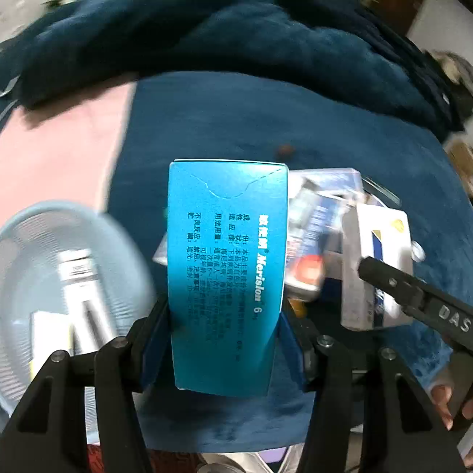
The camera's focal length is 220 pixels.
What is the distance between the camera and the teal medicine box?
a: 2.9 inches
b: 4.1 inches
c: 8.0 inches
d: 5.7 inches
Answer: b
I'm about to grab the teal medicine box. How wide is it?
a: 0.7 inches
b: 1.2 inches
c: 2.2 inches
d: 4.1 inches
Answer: c
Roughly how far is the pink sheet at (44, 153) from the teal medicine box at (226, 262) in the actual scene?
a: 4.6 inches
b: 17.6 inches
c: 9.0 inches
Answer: b
